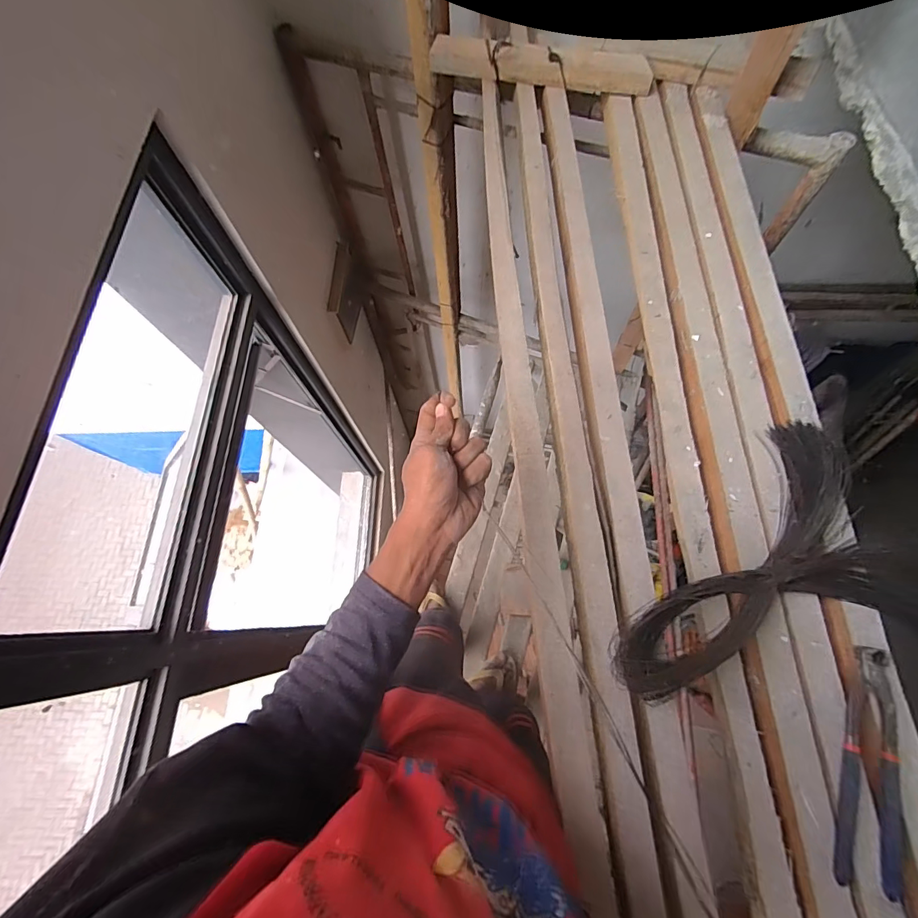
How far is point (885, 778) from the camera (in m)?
0.44
